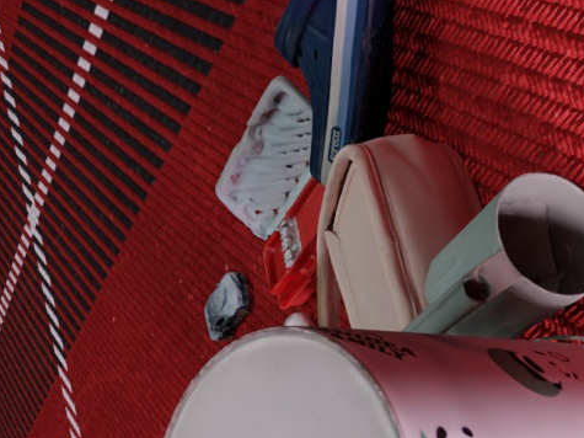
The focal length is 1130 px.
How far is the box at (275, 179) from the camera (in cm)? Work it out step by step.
Edges: (288, 80), (270, 293)
True span ≈ 19.7 cm
Apparent span = √((288 - 270)² + (293 - 80)²) = 214 px
Distance from the camera = focal length · true span / apparent span = 1130 · 19.7 / 214 = 104.0 cm
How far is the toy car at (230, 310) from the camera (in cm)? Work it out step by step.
Edges: (247, 280), (208, 334)
True span ≈ 7.4 cm
Apparent span = √((247 - 208)² + (334 - 280)²) = 67 px
Distance from the camera = focal length · true span / apparent span = 1130 · 7.4 / 67 = 124.8 cm
